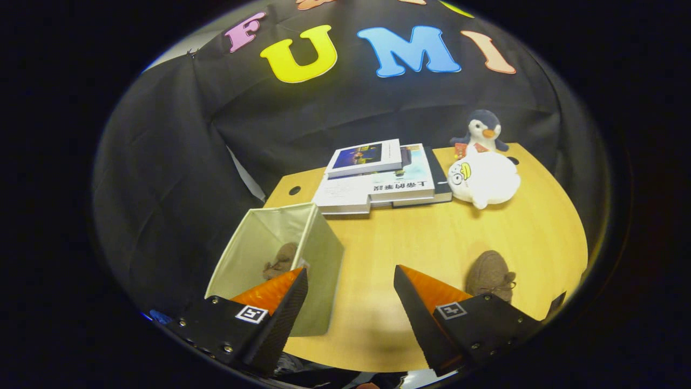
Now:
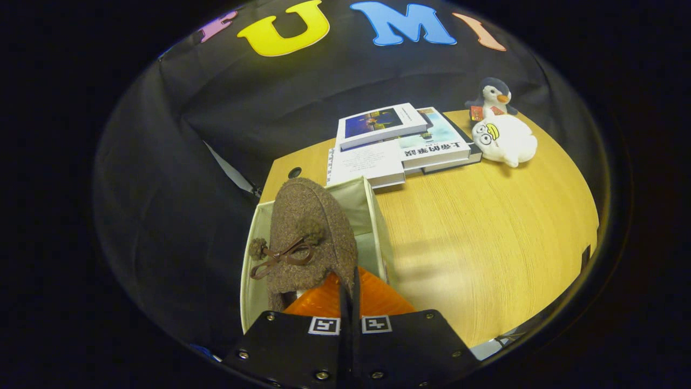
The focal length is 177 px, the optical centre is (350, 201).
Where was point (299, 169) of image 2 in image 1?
[299, 188]
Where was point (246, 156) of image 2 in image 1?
[261, 169]
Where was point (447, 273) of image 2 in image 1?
[380, 296]
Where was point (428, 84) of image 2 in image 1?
[427, 119]
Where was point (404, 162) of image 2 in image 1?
[370, 195]
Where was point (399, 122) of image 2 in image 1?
[379, 158]
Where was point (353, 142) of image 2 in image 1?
[338, 173]
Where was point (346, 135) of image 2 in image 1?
[334, 166]
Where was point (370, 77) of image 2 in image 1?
[372, 111]
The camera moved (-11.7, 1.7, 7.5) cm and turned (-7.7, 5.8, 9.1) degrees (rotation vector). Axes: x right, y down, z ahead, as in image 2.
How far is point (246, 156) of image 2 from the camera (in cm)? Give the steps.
Same point in image 1: (261, 169)
Lens distortion: too large to triangulate
Depth ≈ 74.7 cm
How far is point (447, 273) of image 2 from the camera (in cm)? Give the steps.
Same point in image 1: (380, 296)
Lens distortion: too large to triangulate
Depth ≈ 26.2 cm
